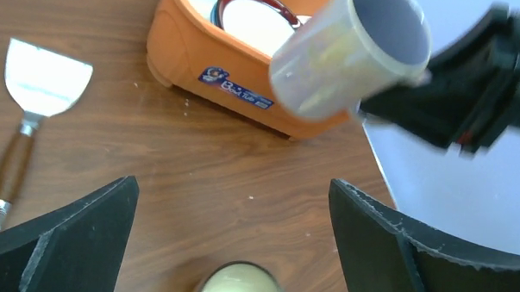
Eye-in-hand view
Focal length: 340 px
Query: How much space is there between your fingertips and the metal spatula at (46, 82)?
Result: Looks like 14.4 inches.
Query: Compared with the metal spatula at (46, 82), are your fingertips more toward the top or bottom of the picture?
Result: The fingertips are nearer the bottom of the picture than the metal spatula at (46, 82).
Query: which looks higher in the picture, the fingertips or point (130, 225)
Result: The fingertips are higher in the picture.
